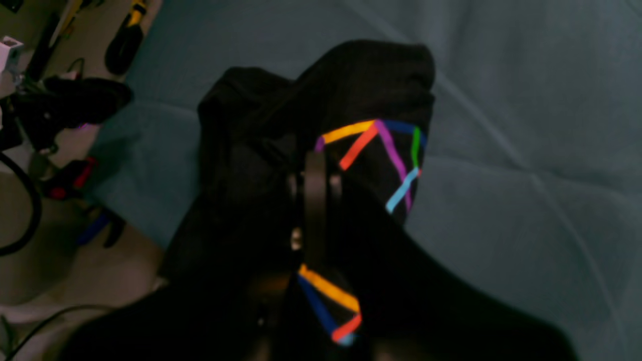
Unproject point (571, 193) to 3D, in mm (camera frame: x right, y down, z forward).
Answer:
(139, 7, 152)

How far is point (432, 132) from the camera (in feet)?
0.643

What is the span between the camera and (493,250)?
0.162 m

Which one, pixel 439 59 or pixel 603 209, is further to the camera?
pixel 439 59

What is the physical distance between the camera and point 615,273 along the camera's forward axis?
137 mm

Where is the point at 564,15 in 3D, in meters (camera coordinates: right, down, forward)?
(0.157, -0.107, 0.175)

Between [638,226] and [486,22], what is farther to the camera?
[486,22]

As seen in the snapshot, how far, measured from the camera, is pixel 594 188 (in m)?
0.148

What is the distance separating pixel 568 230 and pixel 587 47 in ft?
0.369

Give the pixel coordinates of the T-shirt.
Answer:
(321, 95)

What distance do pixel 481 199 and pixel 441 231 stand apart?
3.2 centimetres

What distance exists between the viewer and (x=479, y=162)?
177 millimetres

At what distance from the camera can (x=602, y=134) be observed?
15.1cm

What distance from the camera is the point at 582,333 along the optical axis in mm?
137

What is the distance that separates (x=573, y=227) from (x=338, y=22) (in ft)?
0.820

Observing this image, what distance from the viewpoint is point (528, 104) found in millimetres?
172

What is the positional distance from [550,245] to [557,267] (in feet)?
0.038
